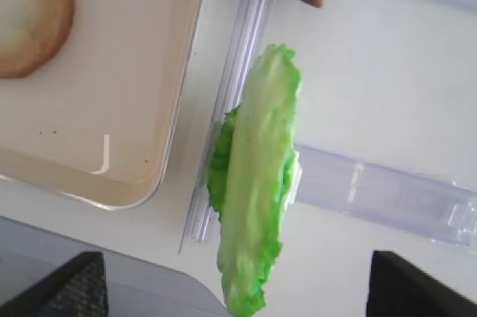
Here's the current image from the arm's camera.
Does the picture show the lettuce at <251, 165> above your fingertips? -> Yes.
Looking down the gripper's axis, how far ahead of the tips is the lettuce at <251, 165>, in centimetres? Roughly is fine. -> About 5 centimetres along the axis.
